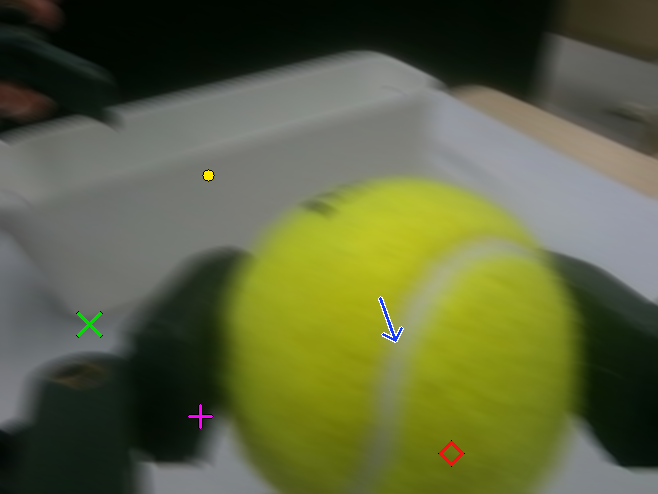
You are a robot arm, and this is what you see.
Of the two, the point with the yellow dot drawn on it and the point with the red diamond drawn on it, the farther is the point with the yellow dot drawn on it.
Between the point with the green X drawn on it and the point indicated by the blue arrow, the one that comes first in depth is the point indicated by the blue arrow.
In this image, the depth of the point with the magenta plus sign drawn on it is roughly 7 centimetres.
